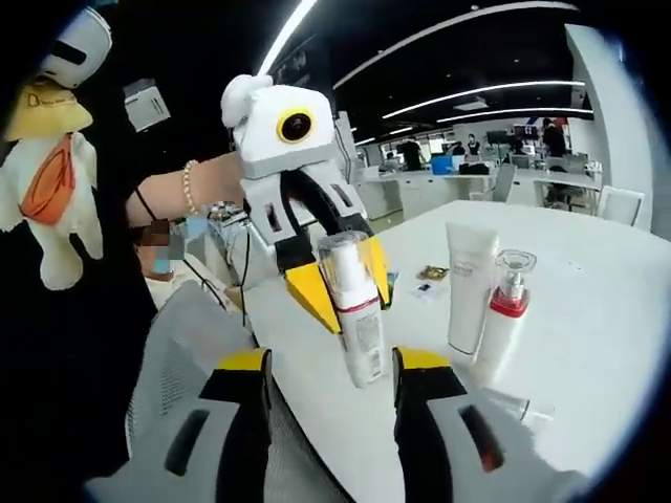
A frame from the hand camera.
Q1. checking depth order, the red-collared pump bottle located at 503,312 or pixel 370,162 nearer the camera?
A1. red-collared pump bottle located at 503,312

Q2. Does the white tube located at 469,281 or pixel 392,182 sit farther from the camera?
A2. pixel 392,182

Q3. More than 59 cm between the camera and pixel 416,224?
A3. Yes

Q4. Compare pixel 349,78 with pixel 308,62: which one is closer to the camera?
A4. pixel 308,62

